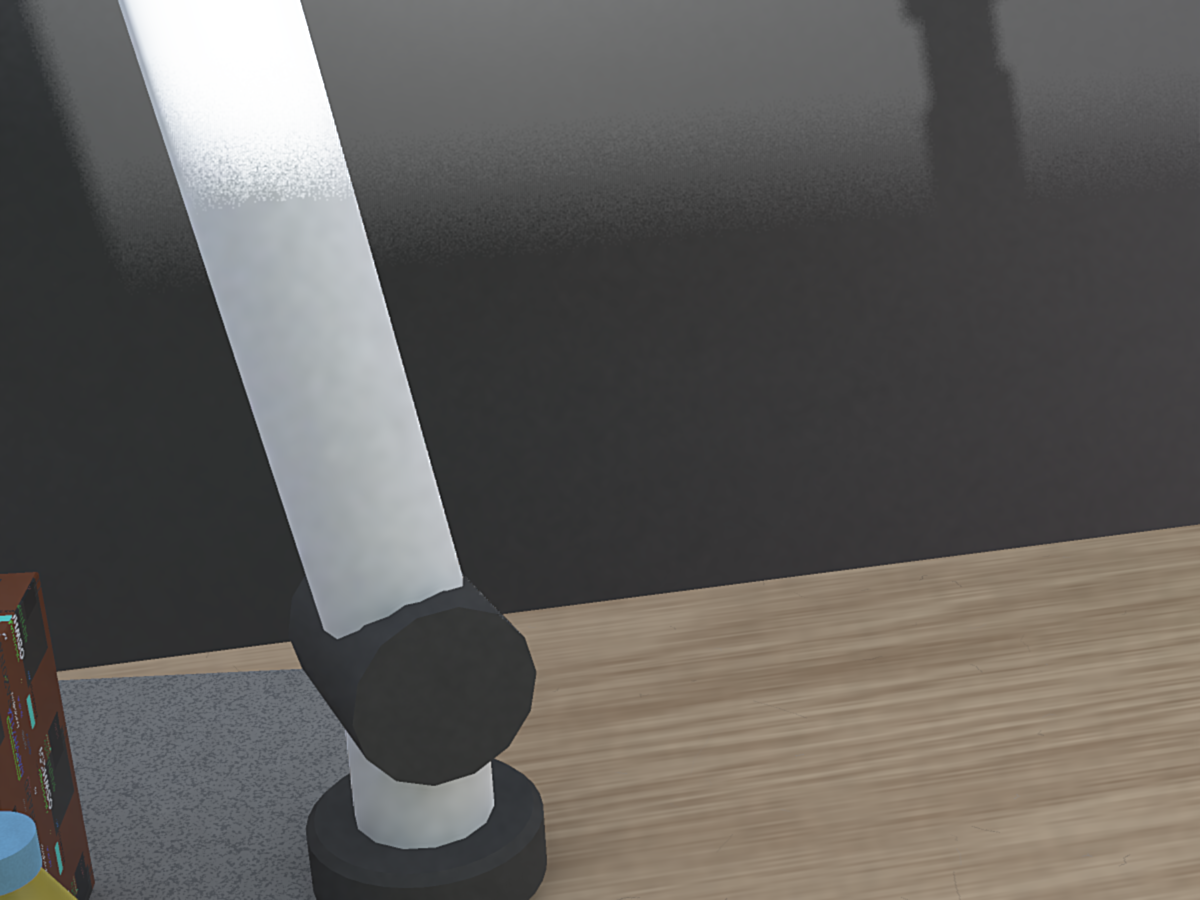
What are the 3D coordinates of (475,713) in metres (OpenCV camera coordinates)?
(-0.050, 0.106, 0.740)

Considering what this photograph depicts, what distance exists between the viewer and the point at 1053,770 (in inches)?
34.05

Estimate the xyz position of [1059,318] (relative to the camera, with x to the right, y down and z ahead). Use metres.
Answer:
(0.354, -0.101, 1.421)

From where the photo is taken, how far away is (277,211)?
64.8cm

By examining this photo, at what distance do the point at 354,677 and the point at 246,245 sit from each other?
175 mm

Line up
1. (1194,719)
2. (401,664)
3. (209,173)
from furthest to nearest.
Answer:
(1194,719)
(401,664)
(209,173)

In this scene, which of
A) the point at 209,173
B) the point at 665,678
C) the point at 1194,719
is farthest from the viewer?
the point at 665,678

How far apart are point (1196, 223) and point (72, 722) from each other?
920 mm

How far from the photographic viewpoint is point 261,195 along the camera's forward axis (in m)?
0.644

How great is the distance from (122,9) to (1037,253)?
0.911 metres

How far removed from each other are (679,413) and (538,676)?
45.6 cm

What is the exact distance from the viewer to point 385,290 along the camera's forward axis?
131.2 centimetres

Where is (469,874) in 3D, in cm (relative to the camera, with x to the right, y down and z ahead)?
(-5.4, 17.4, 75.6)

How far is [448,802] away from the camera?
76.5 cm

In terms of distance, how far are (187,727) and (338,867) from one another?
203 mm

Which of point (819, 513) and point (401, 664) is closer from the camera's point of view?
point (401, 664)

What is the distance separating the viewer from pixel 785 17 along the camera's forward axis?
4.240ft

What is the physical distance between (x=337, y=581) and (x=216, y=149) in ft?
0.585

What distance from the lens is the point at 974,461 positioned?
145.4 cm

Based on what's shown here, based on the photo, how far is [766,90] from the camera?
1.310 m

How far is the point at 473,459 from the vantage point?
1373 millimetres
